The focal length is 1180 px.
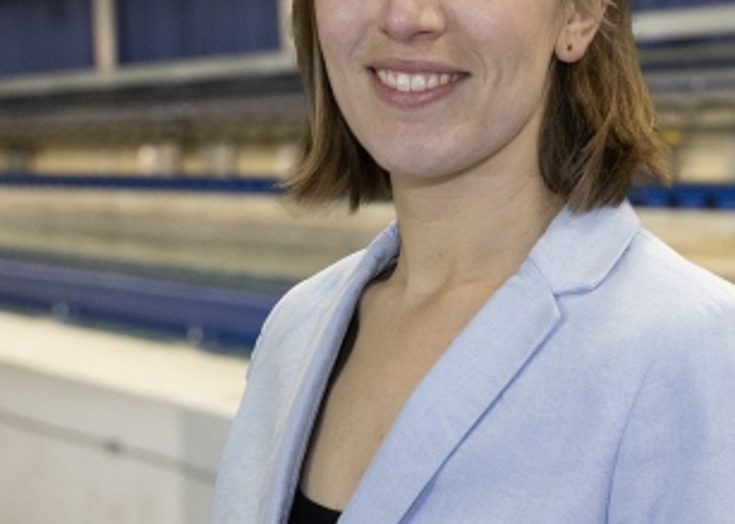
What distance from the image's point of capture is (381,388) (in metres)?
1.06

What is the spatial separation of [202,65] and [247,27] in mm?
637

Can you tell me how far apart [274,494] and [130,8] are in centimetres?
889

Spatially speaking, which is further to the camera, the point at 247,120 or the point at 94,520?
the point at 247,120

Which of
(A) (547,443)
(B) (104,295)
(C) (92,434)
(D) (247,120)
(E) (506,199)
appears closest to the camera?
(A) (547,443)

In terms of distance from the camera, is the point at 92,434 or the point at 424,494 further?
the point at 92,434

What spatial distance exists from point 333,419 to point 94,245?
6497 mm

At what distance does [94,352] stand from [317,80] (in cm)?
279

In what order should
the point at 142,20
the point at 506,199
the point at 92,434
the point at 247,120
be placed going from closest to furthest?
the point at 506,199
the point at 92,434
the point at 247,120
the point at 142,20

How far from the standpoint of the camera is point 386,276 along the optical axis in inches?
48.1

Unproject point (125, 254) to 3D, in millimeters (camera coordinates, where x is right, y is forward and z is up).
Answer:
(-1350, 6710, 41)

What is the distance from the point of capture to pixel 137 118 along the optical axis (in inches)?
326

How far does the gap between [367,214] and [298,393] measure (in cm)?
545

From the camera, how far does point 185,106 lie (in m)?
7.79

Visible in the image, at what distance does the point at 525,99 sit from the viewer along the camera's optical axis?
91cm

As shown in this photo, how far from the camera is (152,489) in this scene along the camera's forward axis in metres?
3.20

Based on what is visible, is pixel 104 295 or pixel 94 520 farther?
pixel 104 295

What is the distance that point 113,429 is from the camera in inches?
131

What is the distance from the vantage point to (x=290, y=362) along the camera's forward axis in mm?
1196

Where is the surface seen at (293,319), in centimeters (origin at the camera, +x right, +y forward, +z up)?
(-8, 126, -6)

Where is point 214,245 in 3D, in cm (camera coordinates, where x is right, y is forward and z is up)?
(-92, 717, 10)

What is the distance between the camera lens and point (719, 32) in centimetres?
495

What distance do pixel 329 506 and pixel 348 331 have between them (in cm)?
21
